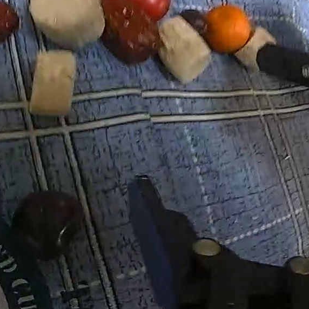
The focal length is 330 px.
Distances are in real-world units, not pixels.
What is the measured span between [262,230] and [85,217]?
10.8 cm

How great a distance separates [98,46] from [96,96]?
32mm

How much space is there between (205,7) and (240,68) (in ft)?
0.178

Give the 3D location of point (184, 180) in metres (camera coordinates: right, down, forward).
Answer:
(0.016, 0.013, 0.172)

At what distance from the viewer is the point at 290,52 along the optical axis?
177 millimetres

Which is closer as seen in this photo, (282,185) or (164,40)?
(164,40)

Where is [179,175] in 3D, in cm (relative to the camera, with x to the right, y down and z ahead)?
(1.3, 1.1, 17.2)

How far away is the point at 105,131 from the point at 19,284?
0.081 meters

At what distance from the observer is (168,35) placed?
0.574 feet

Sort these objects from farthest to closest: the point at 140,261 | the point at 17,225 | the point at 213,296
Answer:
the point at 140,261, the point at 17,225, the point at 213,296

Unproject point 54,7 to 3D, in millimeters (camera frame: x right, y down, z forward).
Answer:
(-43, -66, 133)

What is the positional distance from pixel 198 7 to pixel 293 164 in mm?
131

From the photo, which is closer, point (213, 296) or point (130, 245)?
point (213, 296)

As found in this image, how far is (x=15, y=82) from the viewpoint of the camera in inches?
5.62

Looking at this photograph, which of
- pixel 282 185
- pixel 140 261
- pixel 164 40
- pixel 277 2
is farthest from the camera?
pixel 277 2

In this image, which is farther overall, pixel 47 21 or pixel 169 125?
pixel 169 125

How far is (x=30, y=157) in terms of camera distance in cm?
13.7

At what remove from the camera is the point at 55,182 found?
0.139m

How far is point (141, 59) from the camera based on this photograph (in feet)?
0.569

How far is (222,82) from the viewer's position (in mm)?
212

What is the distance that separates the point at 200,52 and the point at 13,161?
4.47 inches

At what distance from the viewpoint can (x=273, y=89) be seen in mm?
238

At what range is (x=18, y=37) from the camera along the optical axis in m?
0.150
